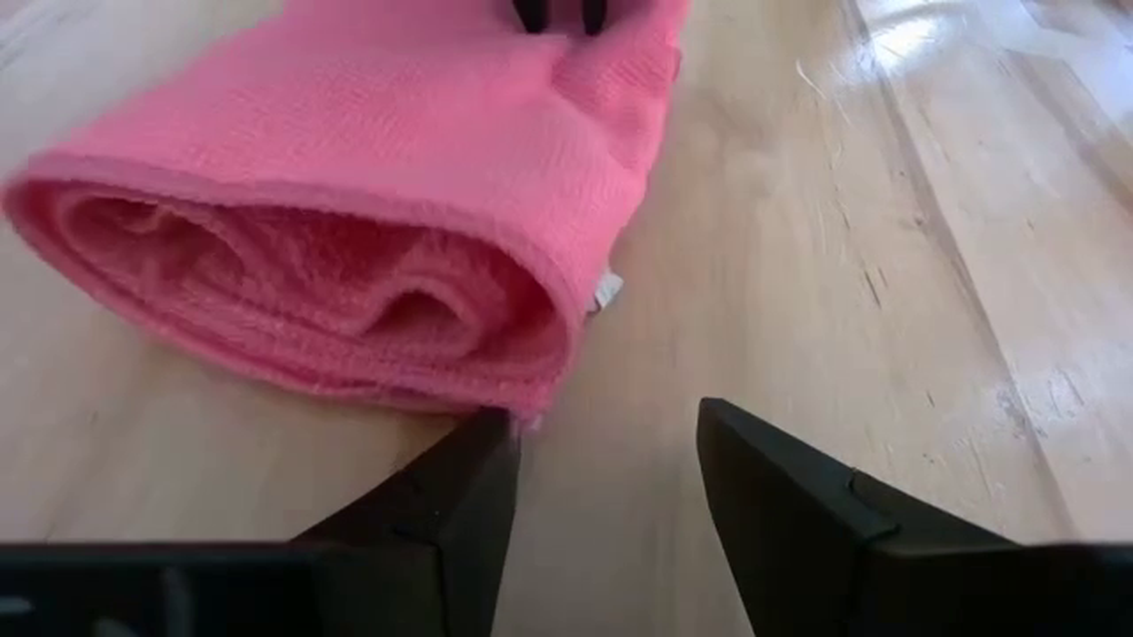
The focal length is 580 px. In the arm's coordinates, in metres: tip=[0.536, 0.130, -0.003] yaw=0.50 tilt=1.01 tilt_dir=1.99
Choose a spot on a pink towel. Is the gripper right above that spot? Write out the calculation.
Pink towel: pixel (344, 209)
Going straight down, the gripper lands at: (611, 431)
Gap right in the picture ≈ -0.047 m
Gap up in the picture ≈ 0.011 m
Picture right, in the arm's axes = (cos(yaw), sin(yaw)) = (cos(0.50), sin(0.50)) = (0.878, 0.479)
Picture up, in the arm's axes = (-sin(yaw), cos(yaw)) = (-0.479, 0.878)
Move = gap right × picture right + gap up × picture up = -0.047 × (0.878, 0.479) + 0.011 × (-0.479, 0.878) = (-0.047, -0.013) m
New position = tip + move = (0.536, 0.130) + (-0.047, -0.013) = (0.489, 0.117) m
Distance to move = √((-0.047)² + (-0.013)²) = 0.049 m
Lined up (within 0.02 m)? 0.049 ≥ 0.02, so no
